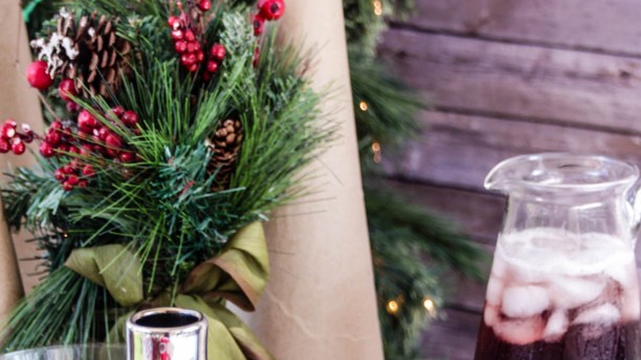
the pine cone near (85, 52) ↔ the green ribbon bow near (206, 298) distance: 0.156 metres
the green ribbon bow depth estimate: 1.077 metres
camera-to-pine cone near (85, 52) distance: 1.048 metres
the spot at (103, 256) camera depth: 1.042 metres
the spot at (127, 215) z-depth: 1.051 metres
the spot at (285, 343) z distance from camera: 1.152 metres
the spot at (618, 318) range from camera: 1.049 metres
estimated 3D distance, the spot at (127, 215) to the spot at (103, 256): 0.028 metres
